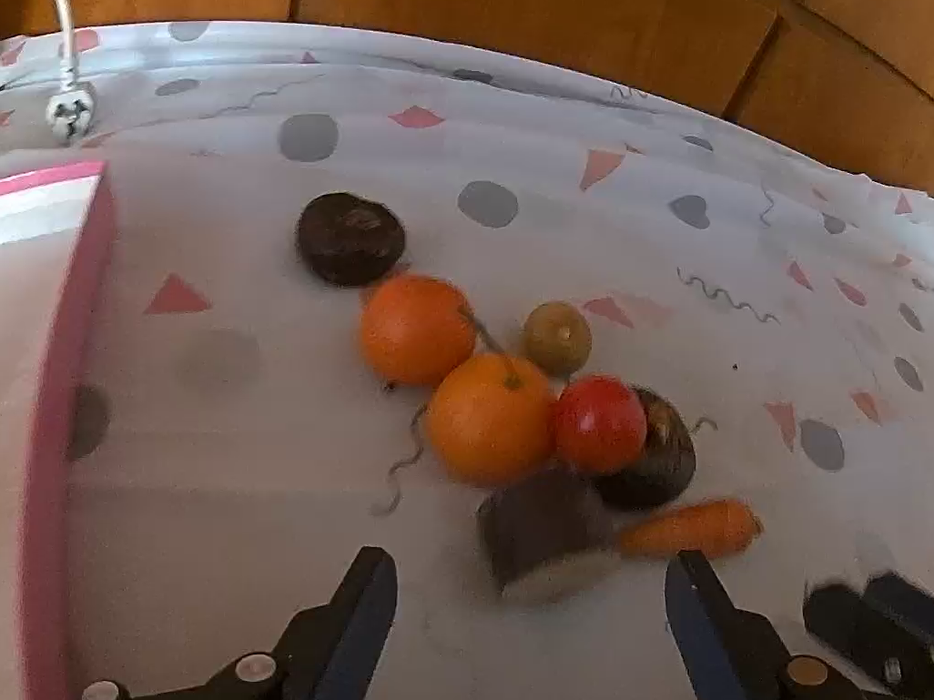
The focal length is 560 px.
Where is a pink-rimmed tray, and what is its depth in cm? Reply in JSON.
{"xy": [69, 357], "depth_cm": 13.6}
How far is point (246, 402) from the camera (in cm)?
16.2
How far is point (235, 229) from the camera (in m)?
0.20
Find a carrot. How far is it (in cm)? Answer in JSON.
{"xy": [689, 528], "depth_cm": 17.4}
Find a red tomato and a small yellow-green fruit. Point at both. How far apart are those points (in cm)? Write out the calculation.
Red tomato: at (598, 421), depth ≈ 15.2 cm
Small yellow-green fruit: at (558, 338), depth ≈ 20.4 cm
Offset in the image plane ≈ 3.0 cm
Depth offset = 20.4 - 15.2 = 5.2 cm
Straight-line distance = sqrt(offset in the image plane^2 + depth offset^2) = sqrt(3.0^2 + 5.2^2) = 6.0 cm
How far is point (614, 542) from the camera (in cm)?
14.3
